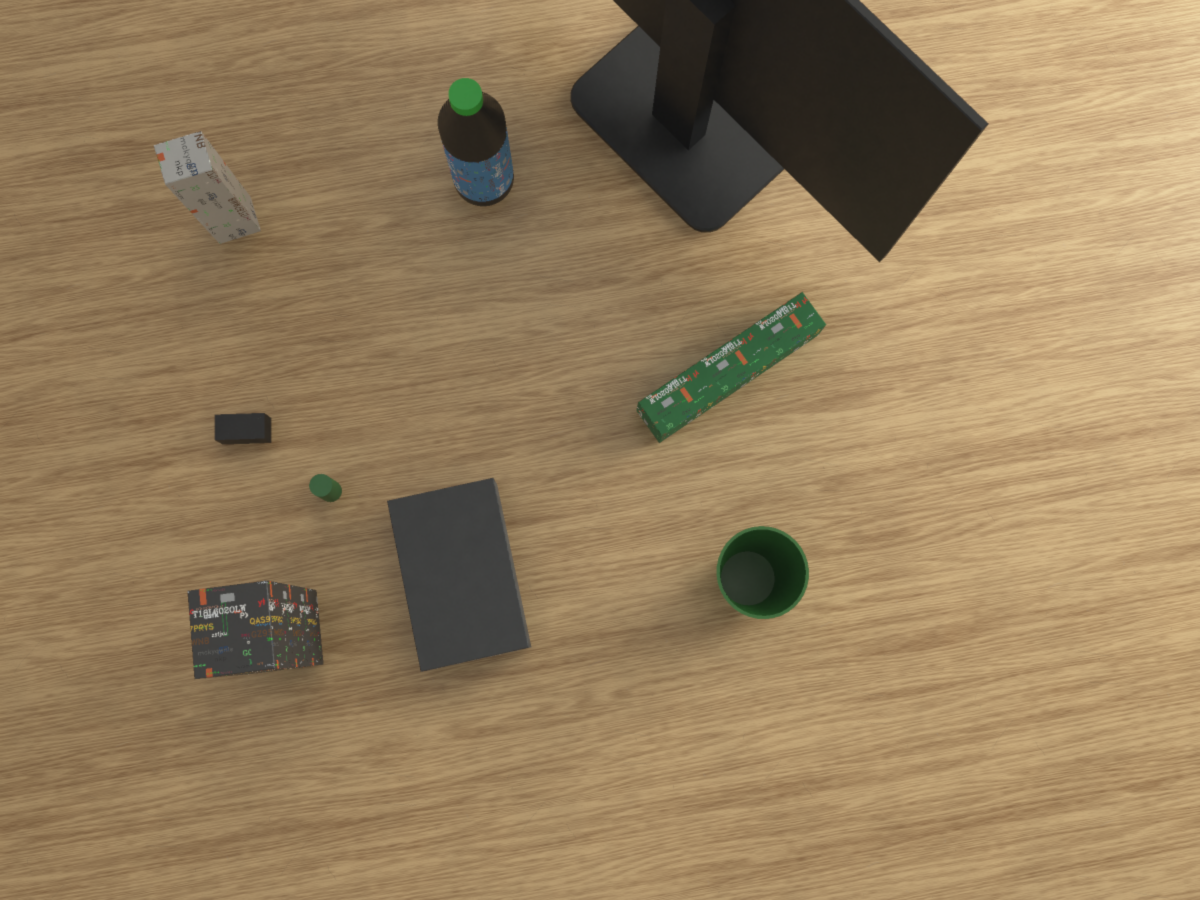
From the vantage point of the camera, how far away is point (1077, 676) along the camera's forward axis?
1.241 meters

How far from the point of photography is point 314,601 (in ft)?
4.029

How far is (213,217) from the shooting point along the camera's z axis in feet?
4.036

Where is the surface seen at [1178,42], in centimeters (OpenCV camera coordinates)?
(62.2, -43.8, 134.4)

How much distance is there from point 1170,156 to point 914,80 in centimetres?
55.4

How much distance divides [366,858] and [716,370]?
1.913 feet

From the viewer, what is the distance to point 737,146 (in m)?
1.310

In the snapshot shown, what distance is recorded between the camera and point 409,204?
1307 mm

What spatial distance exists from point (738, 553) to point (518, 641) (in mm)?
239

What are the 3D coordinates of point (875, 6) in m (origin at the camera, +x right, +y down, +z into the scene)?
(0.297, -0.477, 1.347)

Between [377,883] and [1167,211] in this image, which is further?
[1167,211]

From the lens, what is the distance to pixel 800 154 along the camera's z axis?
1166 mm

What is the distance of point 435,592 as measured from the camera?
119.2 centimetres

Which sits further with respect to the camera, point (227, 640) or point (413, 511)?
point (413, 511)

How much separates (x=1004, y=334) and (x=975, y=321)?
0.032 m

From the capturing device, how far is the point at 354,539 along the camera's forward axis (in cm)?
125.3

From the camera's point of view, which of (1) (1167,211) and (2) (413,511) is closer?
(2) (413,511)
